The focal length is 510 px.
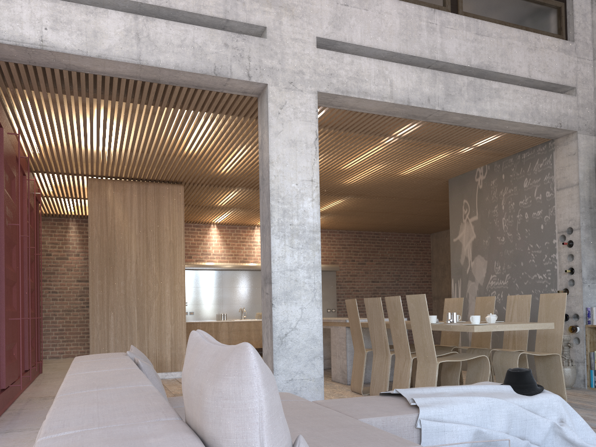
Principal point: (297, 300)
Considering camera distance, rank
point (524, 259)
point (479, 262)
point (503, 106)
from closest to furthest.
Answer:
point (503, 106), point (524, 259), point (479, 262)

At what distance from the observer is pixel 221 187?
29.7 ft

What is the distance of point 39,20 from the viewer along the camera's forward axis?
4.22 m

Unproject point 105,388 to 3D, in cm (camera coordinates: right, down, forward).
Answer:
(-65, 30, 173)

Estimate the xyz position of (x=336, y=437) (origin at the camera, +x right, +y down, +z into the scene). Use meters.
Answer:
(0.18, 0.64, 2.36)

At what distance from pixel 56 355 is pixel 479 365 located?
948 centimetres

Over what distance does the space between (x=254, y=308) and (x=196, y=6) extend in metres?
8.41

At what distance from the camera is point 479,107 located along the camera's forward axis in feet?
19.3

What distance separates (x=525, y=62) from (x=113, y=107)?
4.84 meters

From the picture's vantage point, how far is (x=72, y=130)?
6070mm

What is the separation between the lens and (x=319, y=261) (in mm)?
5090

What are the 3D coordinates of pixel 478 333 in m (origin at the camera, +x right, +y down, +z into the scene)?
(2.32, 0.42, 6.59)

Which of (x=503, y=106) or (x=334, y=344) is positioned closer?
(x=503, y=106)

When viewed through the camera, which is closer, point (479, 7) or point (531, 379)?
point (531, 379)

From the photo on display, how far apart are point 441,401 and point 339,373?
14.1 feet

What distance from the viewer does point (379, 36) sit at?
5421 mm

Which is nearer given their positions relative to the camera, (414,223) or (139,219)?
(139,219)

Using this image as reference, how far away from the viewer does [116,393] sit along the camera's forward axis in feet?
5.30

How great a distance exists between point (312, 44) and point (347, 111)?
83 centimetres

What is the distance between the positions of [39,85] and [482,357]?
5.13 metres

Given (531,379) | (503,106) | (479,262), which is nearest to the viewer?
(531,379)

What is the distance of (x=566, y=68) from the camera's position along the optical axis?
21.1 feet

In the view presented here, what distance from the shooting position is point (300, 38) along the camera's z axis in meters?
5.08
